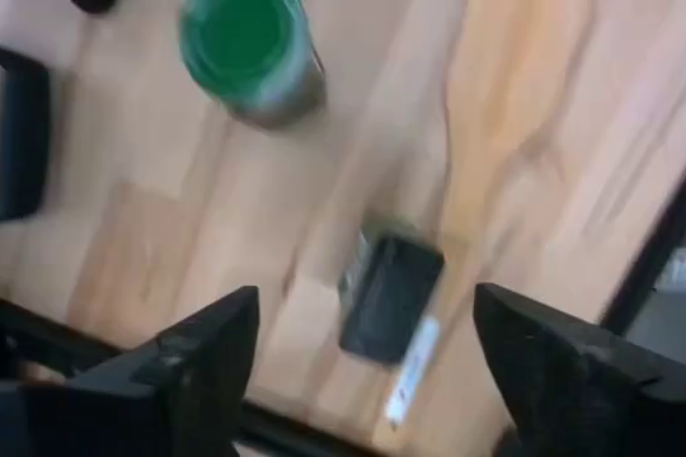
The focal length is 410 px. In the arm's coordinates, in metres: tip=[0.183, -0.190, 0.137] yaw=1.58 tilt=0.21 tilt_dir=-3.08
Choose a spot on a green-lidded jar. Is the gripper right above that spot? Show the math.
Green-lidded jar: pixel (247, 43)
Going straight down, the gripper lands at: (344, 231)
Gap right in the image ≈ -0.035 m
Gap up in the image ≈ 0.076 m
Image right, in the arm's axes = (cos(yaw), sin(yaw)) = (cos(1.58), sin(1.58)) = (-0.009, 1.000)
Image up, in the arm's axes = (-sin(yaw), cos(yaw)) = (-1.000, -0.009)
Move = gap right × image right + gap up × image up = -0.035 × (-0.009, 1.000) + 0.076 × (-1.000, -0.009) = (-0.076, -0.036) m
New position = tip + move = (0.183, -0.190) + (-0.076, -0.036) = (0.107, -0.226) m
Length of the move = √((-0.076)² + (-0.036)²) = 0.084 m
Lined up (within 0.02 m)? 0.084 ≥ 0.02, so no
